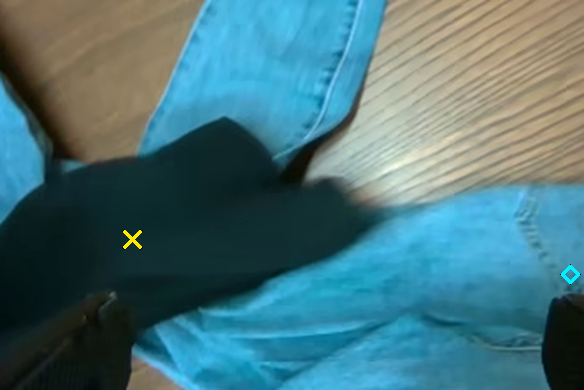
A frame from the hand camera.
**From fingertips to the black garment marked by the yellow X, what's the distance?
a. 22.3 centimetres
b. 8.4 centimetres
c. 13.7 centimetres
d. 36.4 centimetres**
d. 36.4 centimetres

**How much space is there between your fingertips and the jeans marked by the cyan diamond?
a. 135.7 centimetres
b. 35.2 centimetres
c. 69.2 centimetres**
b. 35.2 centimetres

